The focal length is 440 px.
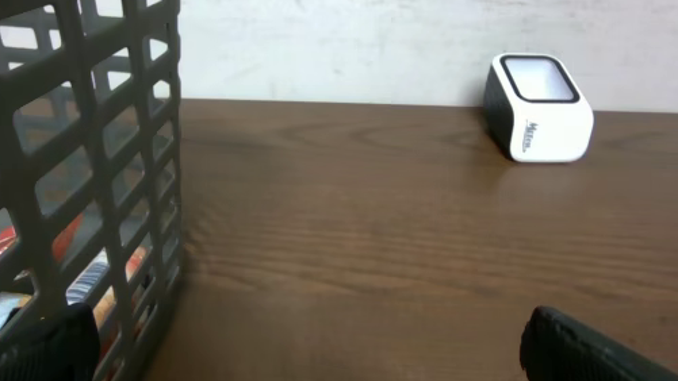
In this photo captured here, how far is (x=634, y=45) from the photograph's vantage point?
0.58 metres

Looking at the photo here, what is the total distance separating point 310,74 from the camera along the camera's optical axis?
58.6 cm

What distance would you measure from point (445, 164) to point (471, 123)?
0.12 m

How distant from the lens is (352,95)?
604 millimetres

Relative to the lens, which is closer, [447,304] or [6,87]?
[6,87]

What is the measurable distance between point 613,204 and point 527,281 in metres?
0.16

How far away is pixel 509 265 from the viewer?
35.7 centimetres

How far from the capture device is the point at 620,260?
37.0 centimetres

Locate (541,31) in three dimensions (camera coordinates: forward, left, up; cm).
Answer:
(56.8, -25.7, 20.3)

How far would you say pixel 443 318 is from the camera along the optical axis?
1.019 ft

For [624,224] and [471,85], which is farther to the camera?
[471,85]

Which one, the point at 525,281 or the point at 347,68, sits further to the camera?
the point at 347,68

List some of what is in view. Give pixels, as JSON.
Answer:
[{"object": "basket wall", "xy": [34, 134]}]

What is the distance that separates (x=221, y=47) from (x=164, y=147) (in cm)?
38.6

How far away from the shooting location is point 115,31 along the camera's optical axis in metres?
0.15

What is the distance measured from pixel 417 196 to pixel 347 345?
0.18m

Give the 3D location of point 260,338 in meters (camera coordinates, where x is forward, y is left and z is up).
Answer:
(0.286, 0.052, -0.096)

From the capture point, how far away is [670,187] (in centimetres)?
46.8
